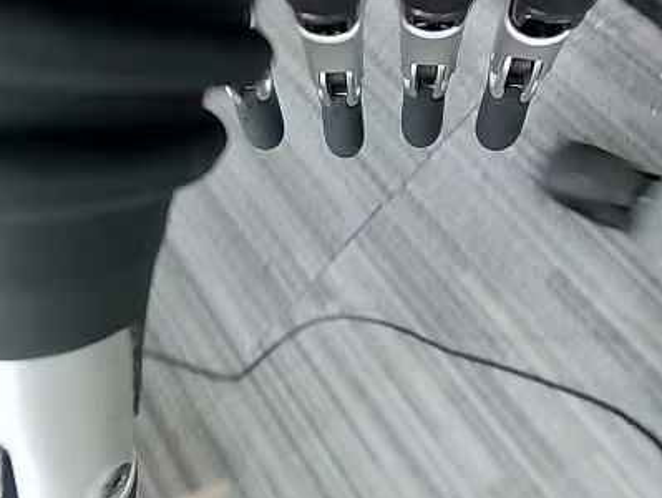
distance from camera to the surface at (x=647, y=52) (inches): 23.0
estimated depth of the surface at (x=576, y=73) (inches): 24.2
the surface at (x=78, y=238)-the surface at (x=455, y=208) closer to camera: surface at (x=78, y=238)
closest between the surface at (x=262, y=70) and the surface at (x=641, y=389): surface at (x=262, y=70)
point-to-point distance the surface at (x=576, y=73)–the surface at (x=262, y=70) (inches): 25.2
the surface at (x=78, y=238) / the surface at (x=113, y=427) distance (inches): 1.9
the surface at (x=113, y=427) distance from lens (inches): 3.5
the surface at (x=647, y=52) to the surface at (x=641, y=389) dist (inches): 14.3
